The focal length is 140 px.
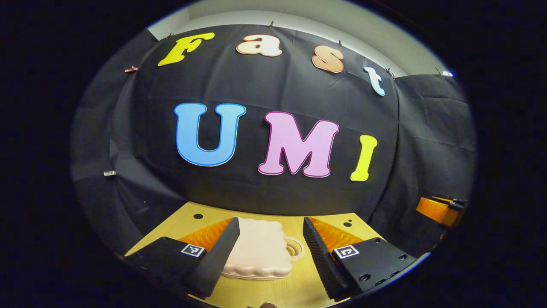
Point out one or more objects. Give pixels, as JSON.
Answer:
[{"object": "wooden table", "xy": [274, 295]}]

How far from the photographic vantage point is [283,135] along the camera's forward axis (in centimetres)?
60.1

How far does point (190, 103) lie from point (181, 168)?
36.7 cm

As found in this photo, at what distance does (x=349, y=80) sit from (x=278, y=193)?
830mm

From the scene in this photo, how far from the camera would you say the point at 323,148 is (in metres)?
0.635

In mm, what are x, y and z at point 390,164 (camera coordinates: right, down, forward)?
(791, 60, 712)

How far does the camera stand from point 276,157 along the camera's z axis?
0.615 m

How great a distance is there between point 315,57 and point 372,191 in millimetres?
1000

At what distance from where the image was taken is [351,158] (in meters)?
0.671

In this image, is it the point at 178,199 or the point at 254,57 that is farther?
the point at 178,199

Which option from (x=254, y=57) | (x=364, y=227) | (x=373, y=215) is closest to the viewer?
(x=254, y=57)

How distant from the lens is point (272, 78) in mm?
545

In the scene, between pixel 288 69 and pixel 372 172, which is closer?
pixel 288 69

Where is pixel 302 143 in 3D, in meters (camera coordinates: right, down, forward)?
(0.117, -0.070, 0.618)

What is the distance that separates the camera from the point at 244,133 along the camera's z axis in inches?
22.60

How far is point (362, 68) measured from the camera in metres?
0.596

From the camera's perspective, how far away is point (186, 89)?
493mm

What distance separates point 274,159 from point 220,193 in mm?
346
